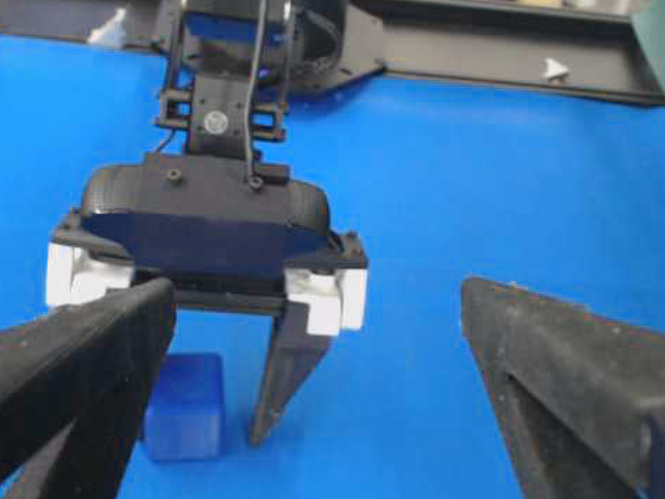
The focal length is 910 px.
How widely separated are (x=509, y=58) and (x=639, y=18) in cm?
16.3

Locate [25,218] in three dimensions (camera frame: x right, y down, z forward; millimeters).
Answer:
(-197, -20, 585)

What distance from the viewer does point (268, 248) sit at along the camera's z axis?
0.345 metres

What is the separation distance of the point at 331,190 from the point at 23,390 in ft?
1.812

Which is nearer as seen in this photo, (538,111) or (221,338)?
(221,338)

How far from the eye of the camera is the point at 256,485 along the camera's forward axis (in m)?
0.453

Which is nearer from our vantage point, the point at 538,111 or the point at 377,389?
the point at 377,389

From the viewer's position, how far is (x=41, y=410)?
10.6 cm

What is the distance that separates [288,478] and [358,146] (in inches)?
12.17

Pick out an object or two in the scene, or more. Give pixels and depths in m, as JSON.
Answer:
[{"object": "block", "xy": [183, 406], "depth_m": 0.427}, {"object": "black rail", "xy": [492, 21], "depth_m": 0.890}]

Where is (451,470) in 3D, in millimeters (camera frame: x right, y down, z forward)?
(62, 115, 476)

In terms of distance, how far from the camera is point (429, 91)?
0.766 metres

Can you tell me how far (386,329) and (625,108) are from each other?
0.369m

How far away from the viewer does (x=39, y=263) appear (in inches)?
21.85

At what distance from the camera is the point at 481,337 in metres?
0.145

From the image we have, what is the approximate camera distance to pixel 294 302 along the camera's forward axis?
0.374 meters

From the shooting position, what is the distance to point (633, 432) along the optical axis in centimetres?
9.7
